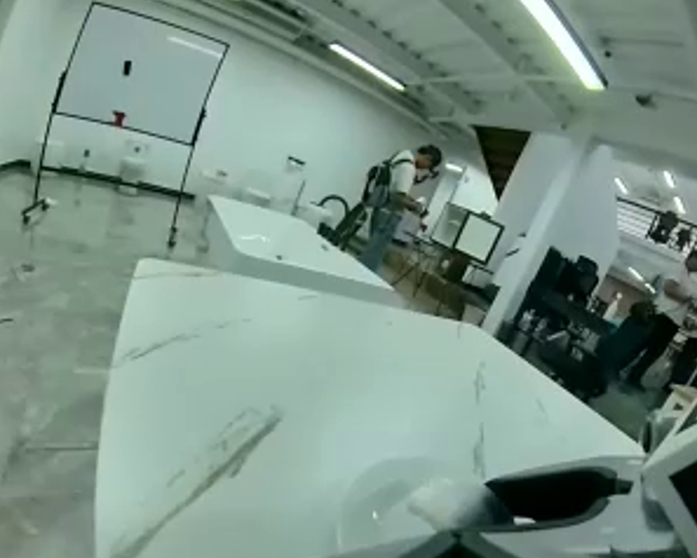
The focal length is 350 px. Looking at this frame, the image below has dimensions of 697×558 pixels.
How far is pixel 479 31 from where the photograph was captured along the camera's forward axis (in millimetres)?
2895

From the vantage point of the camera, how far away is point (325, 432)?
0.296 meters

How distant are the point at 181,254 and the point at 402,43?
359.2cm

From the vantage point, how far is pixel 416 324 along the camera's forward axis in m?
0.706

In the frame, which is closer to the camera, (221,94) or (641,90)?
(641,90)

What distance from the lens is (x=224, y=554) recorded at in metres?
0.160

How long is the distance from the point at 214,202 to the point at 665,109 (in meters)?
3.725

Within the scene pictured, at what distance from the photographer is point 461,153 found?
5.653 meters

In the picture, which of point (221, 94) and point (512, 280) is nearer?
point (512, 280)

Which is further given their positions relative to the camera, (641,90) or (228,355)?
(641,90)

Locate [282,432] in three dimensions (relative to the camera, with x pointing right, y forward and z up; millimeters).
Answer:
(-59, 279, -123)

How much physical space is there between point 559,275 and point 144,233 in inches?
174.11

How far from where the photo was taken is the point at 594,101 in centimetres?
306.3

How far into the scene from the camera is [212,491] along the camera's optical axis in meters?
0.200

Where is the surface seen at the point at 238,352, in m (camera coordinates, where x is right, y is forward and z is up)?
(-0.117, 0.374, -0.074)

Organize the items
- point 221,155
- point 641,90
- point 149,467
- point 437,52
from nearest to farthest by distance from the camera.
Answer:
point 149,467, point 641,90, point 437,52, point 221,155

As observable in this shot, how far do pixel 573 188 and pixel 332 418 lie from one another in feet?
13.842

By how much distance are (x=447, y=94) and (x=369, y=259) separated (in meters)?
3.081

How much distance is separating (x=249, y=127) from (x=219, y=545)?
564.0 cm

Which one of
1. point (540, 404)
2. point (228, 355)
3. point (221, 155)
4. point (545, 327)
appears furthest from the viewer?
point (221, 155)

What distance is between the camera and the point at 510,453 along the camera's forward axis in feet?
1.123

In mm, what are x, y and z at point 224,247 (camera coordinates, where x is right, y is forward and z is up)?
(-583, 1732, 156)

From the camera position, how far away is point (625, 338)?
2.097 meters
